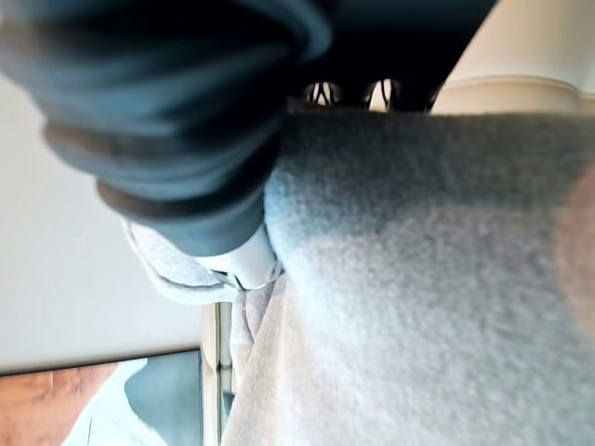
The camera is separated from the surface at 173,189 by 6.3 centimetres.
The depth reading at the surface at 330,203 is 8.1 centimetres.
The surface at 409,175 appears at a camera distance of 7.4 centimetres.
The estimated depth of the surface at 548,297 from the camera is 6.6 centimetres.
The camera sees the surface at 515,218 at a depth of 6.7 centimetres.
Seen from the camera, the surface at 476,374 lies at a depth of 7.3 centimetres.
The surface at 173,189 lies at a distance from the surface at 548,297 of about 8.7 centimetres.
